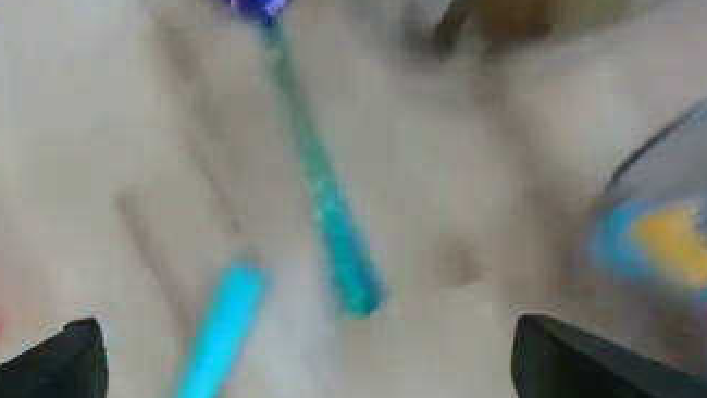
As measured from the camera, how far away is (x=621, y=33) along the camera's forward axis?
0.31 meters

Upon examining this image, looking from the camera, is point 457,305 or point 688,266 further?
point 457,305

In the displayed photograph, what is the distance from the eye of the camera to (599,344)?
102 mm

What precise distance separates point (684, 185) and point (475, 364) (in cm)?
10.5

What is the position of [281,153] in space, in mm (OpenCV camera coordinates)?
(-33, -20, 321)

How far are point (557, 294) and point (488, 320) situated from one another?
30mm

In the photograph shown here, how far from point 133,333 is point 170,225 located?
0.175ft

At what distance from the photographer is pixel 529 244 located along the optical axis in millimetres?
306

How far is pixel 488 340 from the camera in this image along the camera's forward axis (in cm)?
30.3

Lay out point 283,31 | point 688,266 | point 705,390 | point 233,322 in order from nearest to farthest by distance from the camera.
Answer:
point 705,390 → point 688,266 → point 233,322 → point 283,31

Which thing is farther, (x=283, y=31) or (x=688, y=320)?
(x=283, y=31)

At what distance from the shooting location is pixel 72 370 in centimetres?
8.3

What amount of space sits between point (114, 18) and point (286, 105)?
0.10 meters

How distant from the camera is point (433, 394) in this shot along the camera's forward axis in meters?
0.30

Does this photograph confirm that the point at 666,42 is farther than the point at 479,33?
Yes

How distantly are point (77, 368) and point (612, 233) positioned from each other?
0.754 ft

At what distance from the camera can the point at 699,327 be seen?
25.0 centimetres

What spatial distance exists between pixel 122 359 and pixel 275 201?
0.10 metres

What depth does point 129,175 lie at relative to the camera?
1.072 feet

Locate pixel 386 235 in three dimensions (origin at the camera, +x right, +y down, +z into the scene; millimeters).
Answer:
(13, 16, 312)

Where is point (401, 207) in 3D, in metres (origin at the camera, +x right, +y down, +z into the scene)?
(0.020, 0.004, 0.313)

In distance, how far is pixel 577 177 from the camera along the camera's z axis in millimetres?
308

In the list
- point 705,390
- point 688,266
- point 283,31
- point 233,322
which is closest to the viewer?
point 705,390
